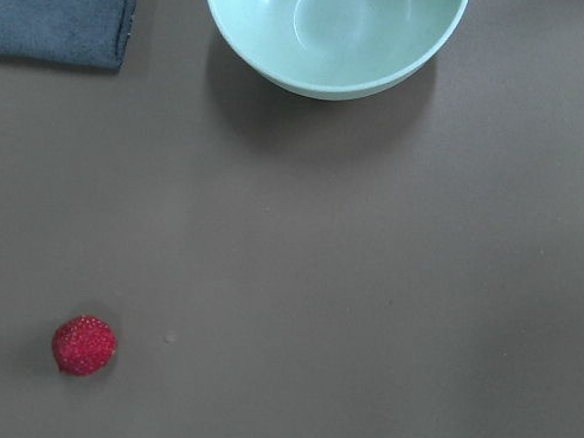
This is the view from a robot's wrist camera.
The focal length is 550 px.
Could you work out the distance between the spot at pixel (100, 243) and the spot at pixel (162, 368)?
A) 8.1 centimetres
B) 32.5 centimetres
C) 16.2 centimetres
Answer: A
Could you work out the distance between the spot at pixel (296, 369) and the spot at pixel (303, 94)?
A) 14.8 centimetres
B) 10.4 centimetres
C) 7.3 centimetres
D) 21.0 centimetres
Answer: A
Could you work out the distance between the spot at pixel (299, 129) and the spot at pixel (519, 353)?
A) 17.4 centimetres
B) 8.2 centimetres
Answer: A
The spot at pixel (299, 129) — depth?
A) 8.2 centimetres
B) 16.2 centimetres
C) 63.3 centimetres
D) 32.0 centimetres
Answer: D
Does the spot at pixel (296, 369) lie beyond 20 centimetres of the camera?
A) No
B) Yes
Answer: B
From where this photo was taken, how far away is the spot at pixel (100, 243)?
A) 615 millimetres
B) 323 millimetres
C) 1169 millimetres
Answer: B
